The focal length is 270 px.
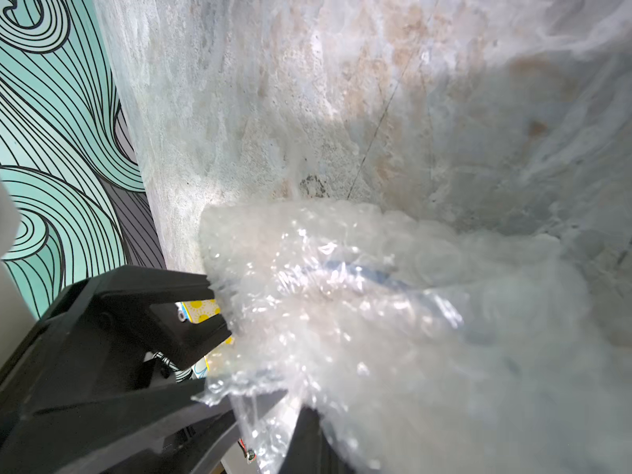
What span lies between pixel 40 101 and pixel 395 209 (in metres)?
0.586

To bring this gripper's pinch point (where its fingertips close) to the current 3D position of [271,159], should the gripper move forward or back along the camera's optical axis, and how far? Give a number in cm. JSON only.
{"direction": "forward", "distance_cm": 8.0}

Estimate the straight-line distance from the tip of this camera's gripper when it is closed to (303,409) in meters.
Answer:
0.021

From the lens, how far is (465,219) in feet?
0.318

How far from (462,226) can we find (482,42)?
5.6cm

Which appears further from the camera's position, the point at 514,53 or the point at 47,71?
the point at 47,71

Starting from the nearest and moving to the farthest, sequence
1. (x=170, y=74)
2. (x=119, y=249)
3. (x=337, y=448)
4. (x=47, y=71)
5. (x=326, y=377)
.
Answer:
(x=337, y=448), (x=326, y=377), (x=170, y=74), (x=47, y=71), (x=119, y=249)

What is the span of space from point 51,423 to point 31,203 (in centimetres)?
55.1

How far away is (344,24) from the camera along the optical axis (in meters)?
0.112

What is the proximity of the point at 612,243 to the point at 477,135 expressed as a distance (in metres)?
0.047

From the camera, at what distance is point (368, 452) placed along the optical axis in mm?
61

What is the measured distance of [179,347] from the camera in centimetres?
14.7

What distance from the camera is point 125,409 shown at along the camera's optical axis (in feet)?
0.285

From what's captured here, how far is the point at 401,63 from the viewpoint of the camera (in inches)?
3.90

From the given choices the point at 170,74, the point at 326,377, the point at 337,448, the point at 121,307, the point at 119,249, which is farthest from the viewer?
the point at 119,249

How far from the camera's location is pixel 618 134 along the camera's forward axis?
0.213ft

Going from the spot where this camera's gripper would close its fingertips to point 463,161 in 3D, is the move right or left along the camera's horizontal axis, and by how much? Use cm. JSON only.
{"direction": "right", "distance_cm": 4.9}

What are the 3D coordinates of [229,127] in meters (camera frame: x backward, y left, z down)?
(-0.205, 0.066, -0.078)

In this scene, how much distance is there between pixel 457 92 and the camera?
0.088m

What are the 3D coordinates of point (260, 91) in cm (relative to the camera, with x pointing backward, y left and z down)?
(-16.5, 3.4, -8.4)

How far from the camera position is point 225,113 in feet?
0.671

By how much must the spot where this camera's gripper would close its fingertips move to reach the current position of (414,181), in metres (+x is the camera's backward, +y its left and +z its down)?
(-0.012, -0.037, -0.071)

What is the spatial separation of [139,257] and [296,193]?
0.558m

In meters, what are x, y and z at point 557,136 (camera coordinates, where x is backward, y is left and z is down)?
(-0.073, -0.069, -0.027)

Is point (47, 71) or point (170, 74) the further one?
point (47, 71)

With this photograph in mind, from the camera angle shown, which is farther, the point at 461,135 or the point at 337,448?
the point at 461,135

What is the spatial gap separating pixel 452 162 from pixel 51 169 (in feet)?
2.017
